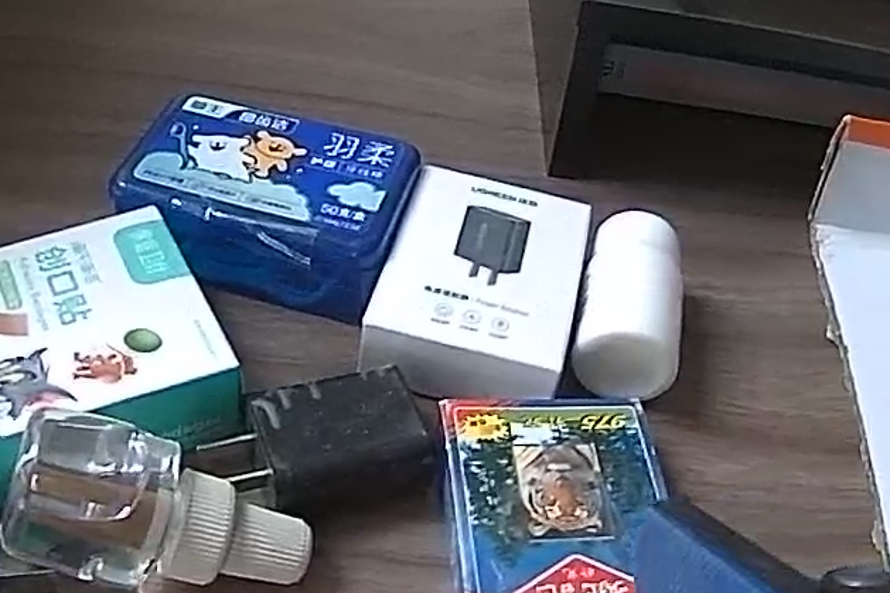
From the camera's view, would pushing the black riser on its right side make it slide toward the black plug adapter? Yes
To list the black riser after the black plug adapter when naming things across the image from one edge to the other, which edge, right or left, do you begin at? Left
If the camera pans left, will the blue tin at (268, 186) drift toward the middle of the frame? Yes
On a centred gripper, which side is a bumper pad against the blue tin at (268, 186) least needed, left or right? Right
